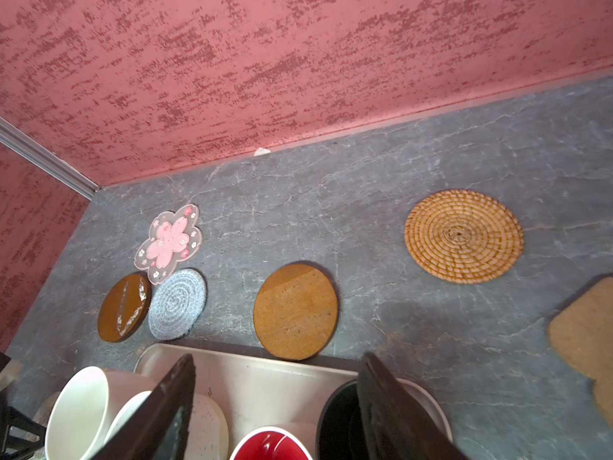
how wide would u say the cork coaster near (296, 296) is
=> It's about 10.7 centimetres across.
how far the beige woven round near (461, 232) from the cork coaster near (296, 296)
=> ~19.9 centimetres
